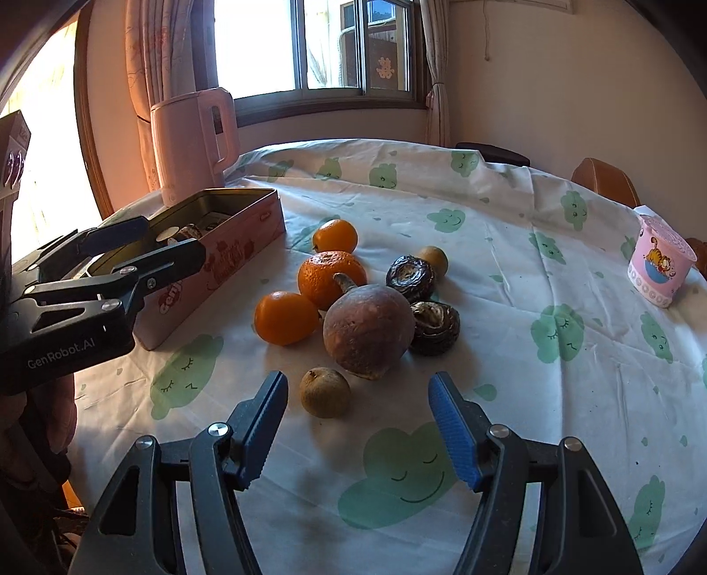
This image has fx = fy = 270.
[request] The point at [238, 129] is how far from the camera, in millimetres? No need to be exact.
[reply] 985 mm
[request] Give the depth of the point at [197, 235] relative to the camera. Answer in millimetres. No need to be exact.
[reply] 244 mm
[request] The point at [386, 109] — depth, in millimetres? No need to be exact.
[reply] 1550 mm
